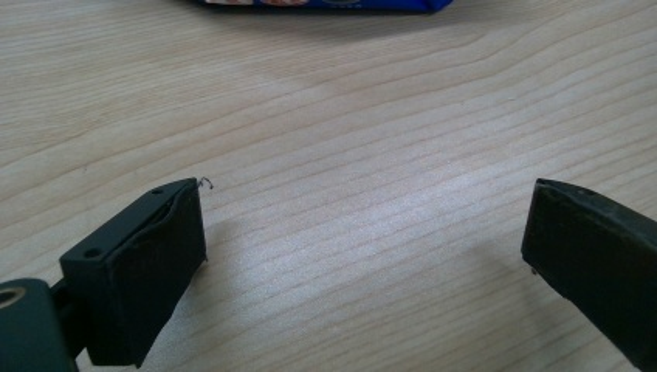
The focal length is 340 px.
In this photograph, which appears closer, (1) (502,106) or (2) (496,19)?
(1) (502,106)

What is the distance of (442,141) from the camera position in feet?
0.391

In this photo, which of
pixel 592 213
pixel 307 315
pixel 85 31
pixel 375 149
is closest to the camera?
pixel 592 213

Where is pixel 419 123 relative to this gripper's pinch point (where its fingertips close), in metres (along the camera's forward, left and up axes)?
(0.010, -0.023, 0.029)

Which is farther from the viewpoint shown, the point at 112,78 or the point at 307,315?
the point at 112,78

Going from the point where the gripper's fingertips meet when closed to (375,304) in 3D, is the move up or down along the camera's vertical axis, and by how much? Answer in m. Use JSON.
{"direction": "down", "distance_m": 0.027}

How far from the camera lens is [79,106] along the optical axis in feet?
0.406

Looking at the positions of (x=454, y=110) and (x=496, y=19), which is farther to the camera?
(x=496, y=19)

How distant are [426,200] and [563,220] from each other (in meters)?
0.040

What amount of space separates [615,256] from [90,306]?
0.097m

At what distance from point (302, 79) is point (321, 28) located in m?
0.030

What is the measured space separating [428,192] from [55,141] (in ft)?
0.426

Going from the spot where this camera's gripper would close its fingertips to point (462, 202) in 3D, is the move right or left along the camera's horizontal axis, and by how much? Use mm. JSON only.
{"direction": "right", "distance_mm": 33}

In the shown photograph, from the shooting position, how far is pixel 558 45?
14.2cm

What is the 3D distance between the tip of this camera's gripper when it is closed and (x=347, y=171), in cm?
1.2

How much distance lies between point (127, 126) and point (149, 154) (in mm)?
16

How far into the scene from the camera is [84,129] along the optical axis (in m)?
0.119

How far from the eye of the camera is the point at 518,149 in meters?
0.118

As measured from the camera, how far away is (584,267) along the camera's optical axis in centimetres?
7.0

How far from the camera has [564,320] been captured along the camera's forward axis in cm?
9.3

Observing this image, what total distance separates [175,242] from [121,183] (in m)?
0.050

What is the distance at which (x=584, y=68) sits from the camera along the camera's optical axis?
0.449ft

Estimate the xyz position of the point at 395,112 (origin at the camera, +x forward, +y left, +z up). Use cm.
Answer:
(12.5, -2.6, 2.7)

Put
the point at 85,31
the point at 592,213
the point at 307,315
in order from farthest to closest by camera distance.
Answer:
the point at 85,31, the point at 307,315, the point at 592,213

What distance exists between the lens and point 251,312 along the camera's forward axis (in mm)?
93

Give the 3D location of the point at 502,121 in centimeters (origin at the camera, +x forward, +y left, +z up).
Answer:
(12.4, -6.5, 2.3)

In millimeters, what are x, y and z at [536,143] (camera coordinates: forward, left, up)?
(119, -75, 15)
